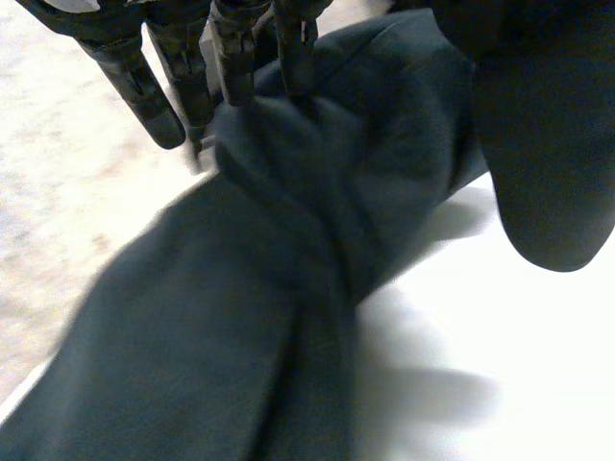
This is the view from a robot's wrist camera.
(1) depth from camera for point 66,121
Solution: 69.8 cm
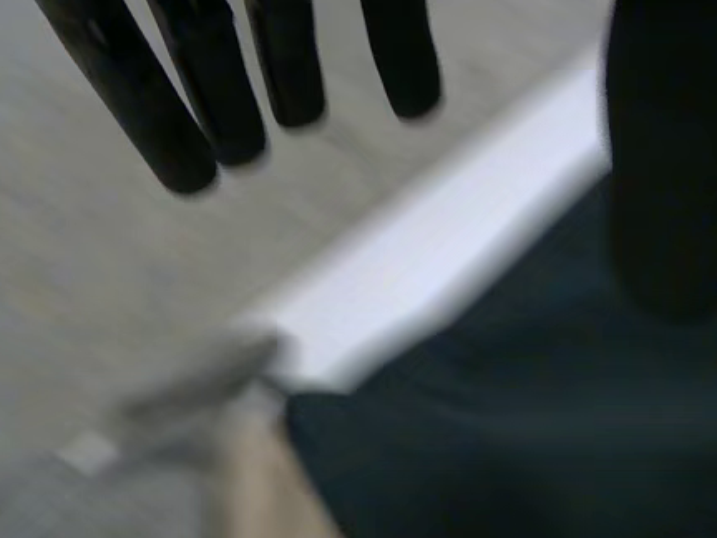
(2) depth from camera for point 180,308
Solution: 68.2 cm
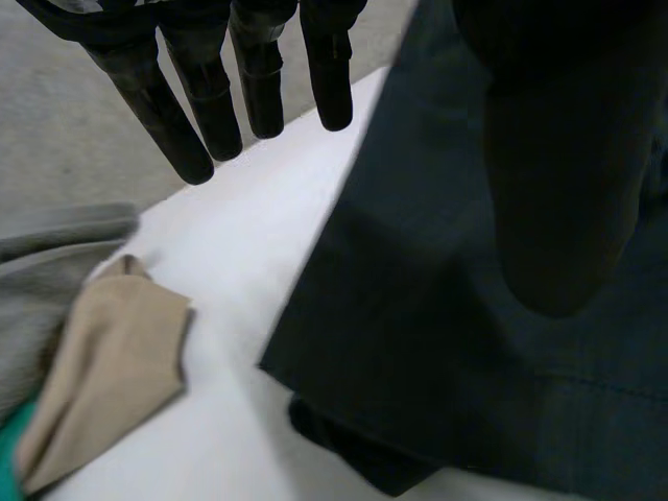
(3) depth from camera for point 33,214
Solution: 34.2 cm
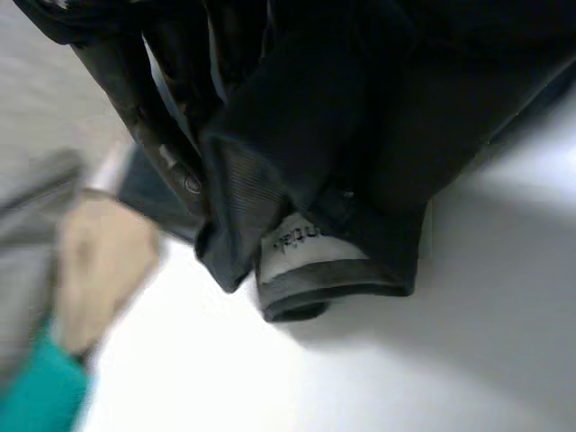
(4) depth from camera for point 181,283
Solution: 23.9 cm
